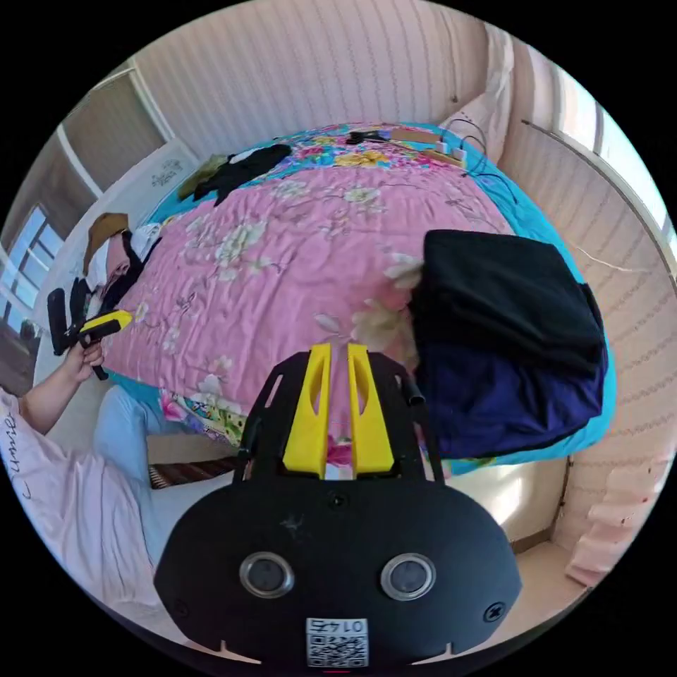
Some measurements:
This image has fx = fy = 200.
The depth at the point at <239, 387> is 0.285 m.
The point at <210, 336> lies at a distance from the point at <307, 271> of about 0.216 m.
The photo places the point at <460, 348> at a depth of 0.191 m.
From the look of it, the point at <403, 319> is 0.279 m from the camera.
